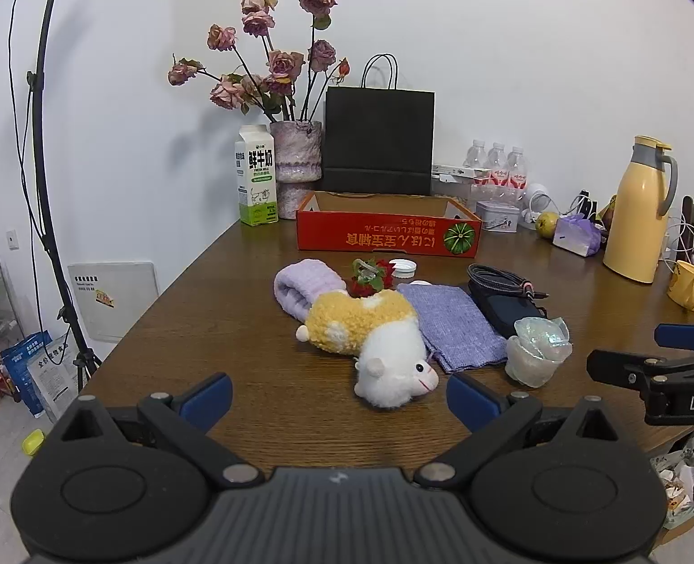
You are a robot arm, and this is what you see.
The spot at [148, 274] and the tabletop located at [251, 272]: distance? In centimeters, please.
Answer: 68
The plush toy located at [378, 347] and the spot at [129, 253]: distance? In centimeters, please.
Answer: 102
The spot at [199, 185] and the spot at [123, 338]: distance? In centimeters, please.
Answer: 66
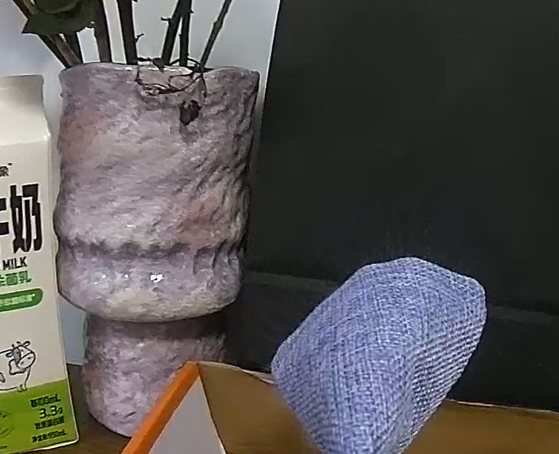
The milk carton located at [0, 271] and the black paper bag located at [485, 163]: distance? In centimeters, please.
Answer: 28
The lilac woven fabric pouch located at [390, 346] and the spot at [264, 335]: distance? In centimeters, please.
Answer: 19
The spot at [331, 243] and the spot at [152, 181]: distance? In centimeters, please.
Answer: 10
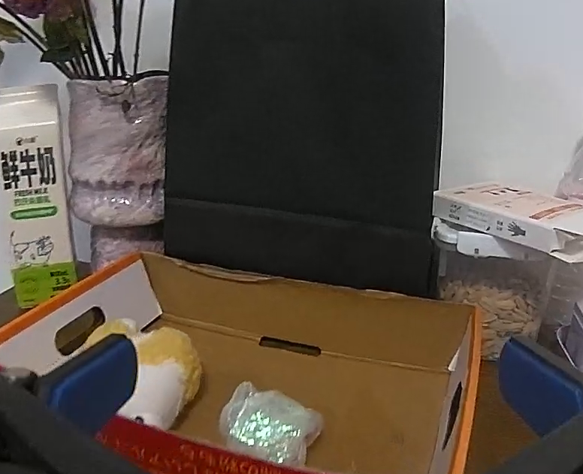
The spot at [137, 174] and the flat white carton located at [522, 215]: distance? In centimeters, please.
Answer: 35
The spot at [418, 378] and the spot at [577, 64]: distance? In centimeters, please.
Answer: 33
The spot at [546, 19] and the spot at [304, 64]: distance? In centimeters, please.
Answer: 24
